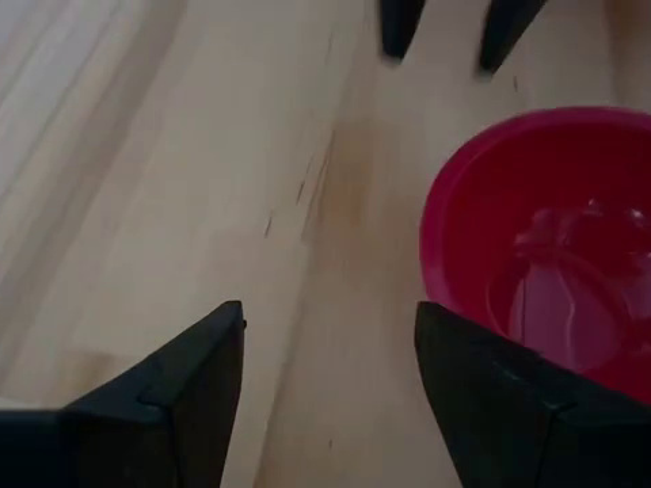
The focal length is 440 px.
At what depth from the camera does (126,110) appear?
0.245 meters

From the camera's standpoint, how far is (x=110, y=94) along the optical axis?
0.252m

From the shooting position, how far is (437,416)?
9.5 cm

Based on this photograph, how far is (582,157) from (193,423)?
15.8cm

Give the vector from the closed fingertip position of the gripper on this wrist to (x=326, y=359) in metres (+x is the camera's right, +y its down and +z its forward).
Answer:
(-0.003, 0.027, 0.068)

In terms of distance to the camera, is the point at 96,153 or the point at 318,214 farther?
the point at 96,153

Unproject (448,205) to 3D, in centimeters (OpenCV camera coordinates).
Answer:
(4.0, -1.3, 14.7)

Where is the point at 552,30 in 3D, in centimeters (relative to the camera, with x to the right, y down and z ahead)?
(13.1, -12.3, 26.1)

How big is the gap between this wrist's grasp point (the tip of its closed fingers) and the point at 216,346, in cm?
4.0

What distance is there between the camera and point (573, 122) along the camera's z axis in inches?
6.10

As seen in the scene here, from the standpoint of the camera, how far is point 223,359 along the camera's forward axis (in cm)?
8.0

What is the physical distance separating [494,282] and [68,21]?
1.020 feet

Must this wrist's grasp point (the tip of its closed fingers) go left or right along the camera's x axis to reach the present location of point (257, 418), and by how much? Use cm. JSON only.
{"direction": "left", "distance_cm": 3.0}

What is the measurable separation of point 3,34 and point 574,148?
346 mm

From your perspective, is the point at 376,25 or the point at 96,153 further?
the point at 376,25

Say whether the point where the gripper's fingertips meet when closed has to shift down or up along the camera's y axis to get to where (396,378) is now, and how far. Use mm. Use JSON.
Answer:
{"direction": "down", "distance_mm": 33}

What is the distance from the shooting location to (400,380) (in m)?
0.173

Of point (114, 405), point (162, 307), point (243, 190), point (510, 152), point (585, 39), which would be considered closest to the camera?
point (114, 405)

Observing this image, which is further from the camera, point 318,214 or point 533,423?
point 318,214

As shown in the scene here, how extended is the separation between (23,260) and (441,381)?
0.669 feet

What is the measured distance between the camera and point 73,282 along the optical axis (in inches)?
7.74

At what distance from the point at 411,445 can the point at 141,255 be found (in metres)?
0.143

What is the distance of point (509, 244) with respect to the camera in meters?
0.176

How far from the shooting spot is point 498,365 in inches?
2.93

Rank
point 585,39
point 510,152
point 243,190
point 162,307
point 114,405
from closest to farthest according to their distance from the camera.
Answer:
point 114,405 < point 510,152 < point 162,307 < point 243,190 < point 585,39

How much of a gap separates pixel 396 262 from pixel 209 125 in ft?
0.414

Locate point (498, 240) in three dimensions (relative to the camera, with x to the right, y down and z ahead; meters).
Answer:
(0.066, -0.001, 0.173)
